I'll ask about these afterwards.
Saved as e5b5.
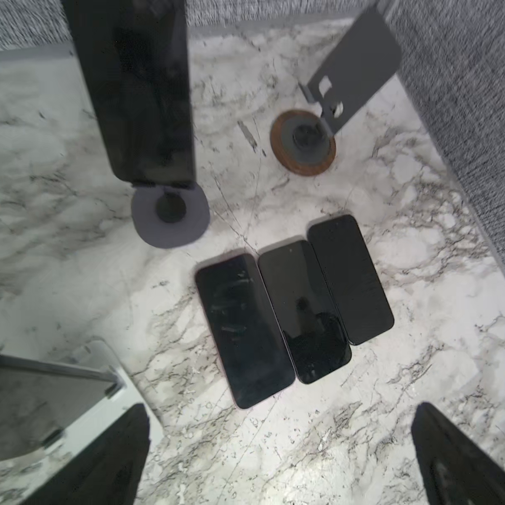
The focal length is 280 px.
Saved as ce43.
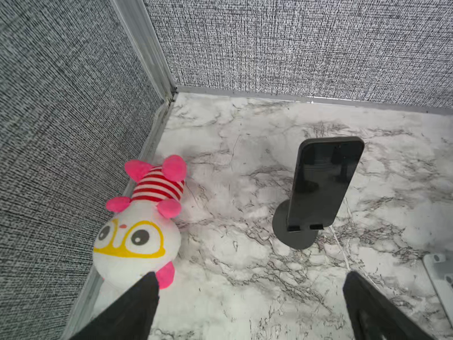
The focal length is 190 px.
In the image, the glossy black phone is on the right.
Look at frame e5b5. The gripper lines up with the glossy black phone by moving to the right.
